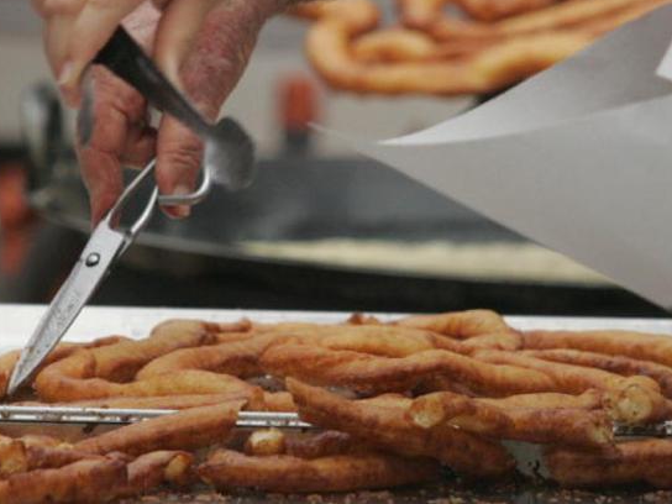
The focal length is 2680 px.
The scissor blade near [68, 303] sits 155 centimetres from the camera.
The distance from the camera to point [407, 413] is 143 centimetres.
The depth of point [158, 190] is 155 centimetres.
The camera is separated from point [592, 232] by 136 centimetres.
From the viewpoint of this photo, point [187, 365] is 155 centimetres away.
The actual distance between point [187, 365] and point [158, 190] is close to 10 centimetres.
